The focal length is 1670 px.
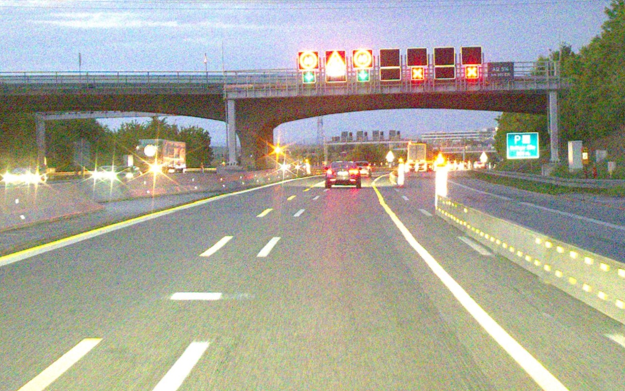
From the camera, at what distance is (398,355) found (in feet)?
42.5

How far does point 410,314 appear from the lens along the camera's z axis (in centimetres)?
1620

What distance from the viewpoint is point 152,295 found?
61.1 feet

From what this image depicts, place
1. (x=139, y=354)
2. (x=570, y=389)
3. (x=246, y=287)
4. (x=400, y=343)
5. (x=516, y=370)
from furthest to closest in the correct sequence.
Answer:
(x=246, y=287)
(x=400, y=343)
(x=139, y=354)
(x=516, y=370)
(x=570, y=389)

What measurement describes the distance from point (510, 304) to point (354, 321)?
8.25 ft

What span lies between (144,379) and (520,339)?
12.6 feet

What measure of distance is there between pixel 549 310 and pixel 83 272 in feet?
25.3

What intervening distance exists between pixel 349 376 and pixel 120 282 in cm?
890

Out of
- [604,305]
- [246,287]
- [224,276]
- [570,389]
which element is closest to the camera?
[570,389]

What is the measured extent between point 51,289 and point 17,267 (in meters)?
4.20

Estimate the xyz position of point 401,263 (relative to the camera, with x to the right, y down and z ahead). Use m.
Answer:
(1.29, 0.98, 24.22)

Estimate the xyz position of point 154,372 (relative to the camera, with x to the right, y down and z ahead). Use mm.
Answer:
(-1129, 1251, 11964)

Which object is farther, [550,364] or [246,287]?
[246,287]

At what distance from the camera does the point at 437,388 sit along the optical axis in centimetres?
1109

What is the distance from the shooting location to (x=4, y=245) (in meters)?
27.4

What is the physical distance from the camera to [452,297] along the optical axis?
18.2 m

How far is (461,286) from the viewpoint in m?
19.7

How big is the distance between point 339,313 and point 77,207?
77.6 ft

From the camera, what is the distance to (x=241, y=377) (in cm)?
1169

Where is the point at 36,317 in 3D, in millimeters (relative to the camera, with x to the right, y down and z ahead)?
(-2620, 1155, 15948)

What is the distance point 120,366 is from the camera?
40.6 ft

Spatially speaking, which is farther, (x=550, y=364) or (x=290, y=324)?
(x=290, y=324)

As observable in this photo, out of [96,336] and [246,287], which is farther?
[246,287]
